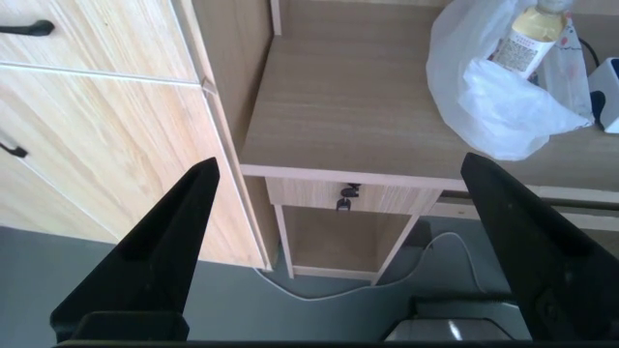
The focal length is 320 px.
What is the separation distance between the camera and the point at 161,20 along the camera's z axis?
349mm

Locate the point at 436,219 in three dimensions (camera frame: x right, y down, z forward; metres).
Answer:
(0.502, 0.146, 1.239)

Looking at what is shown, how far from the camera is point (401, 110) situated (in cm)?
54.8

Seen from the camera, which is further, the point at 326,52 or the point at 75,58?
the point at 326,52

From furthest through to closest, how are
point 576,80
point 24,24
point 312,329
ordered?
point 312,329 → point 576,80 → point 24,24

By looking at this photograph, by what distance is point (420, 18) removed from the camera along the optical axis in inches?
27.94

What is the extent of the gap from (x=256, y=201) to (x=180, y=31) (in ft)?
1.464

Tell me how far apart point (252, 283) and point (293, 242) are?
266mm

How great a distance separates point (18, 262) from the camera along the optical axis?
1178 mm

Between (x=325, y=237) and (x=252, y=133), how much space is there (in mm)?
618

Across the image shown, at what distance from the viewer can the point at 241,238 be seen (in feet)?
2.788

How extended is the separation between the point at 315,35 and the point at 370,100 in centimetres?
21.4

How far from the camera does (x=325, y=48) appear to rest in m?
0.642

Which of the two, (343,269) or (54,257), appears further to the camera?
(54,257)

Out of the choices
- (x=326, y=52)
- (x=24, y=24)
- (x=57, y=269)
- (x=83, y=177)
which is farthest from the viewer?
(x=57, y=269)

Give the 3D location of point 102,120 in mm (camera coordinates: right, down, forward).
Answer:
(-325, -99, 511)

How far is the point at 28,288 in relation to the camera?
44.26 inches

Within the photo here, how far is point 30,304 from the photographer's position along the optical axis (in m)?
1.093

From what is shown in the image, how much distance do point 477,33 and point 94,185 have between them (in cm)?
78.1

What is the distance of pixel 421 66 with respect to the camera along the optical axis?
0.617 m

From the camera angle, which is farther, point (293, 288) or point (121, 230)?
point (293, 288)

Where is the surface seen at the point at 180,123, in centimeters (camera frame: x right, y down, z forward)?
(-19.2, -9.0, 49.1)

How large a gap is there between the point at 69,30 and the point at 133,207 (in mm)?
491
